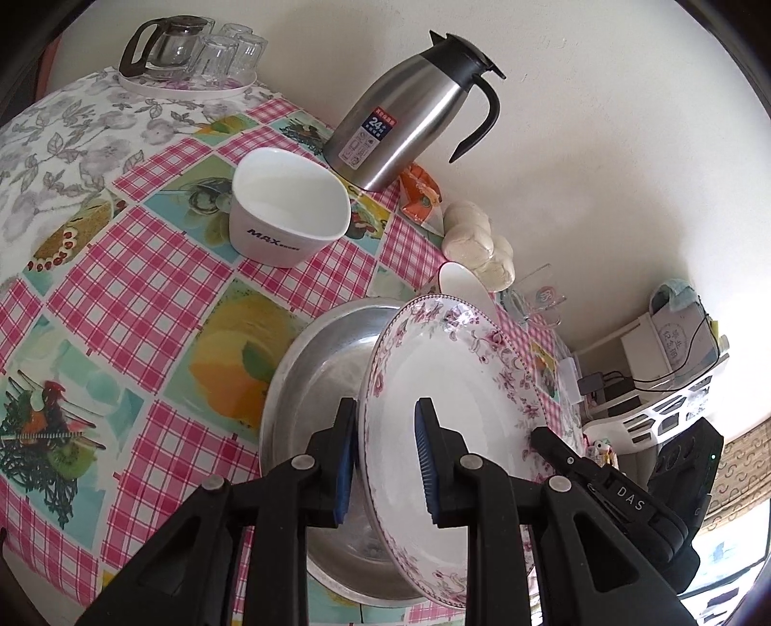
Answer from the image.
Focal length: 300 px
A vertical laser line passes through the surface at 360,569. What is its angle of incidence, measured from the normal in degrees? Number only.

37

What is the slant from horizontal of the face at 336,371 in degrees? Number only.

5

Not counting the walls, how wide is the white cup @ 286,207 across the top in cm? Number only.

10

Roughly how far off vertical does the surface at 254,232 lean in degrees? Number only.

13

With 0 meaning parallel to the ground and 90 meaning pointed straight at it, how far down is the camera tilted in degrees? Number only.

41

